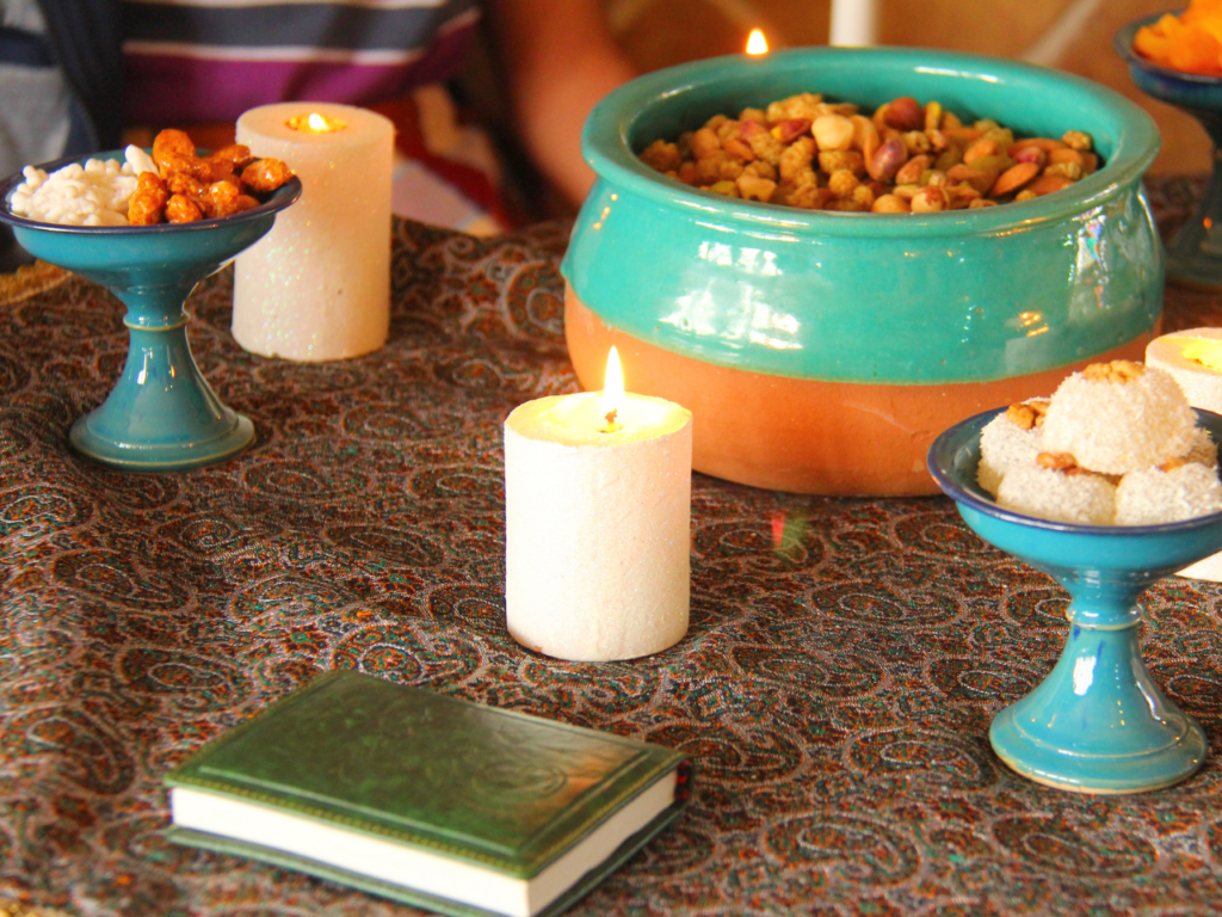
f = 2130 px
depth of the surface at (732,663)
The surface at (732,663) sits 0.744 metres from the camera.
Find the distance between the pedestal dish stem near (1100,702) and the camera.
The distance between the lens and the pedestal dish stem near (1100,702) is 0.679 metres.
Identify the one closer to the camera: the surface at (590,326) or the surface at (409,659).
Of the surface at (590,326) and the surface at (409,659), the shallower in depth is the surface at (409,659).
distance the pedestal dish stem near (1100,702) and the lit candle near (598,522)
The distance separating the pedestal dish stem near (1100,702) and the lit candle near (598,522) is roughly 0.175 metres.
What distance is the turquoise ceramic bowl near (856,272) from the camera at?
From where the picture was taken, the turquoise ceramic bowl near (856,272) is about 0.808 metres away.
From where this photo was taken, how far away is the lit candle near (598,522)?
Looking through the camera, the lit candle near (598,522) is about 0.720 metres away.
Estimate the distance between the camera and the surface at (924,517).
In this image, the depth of the surface at (924,517) is roughly 0.852 metres.
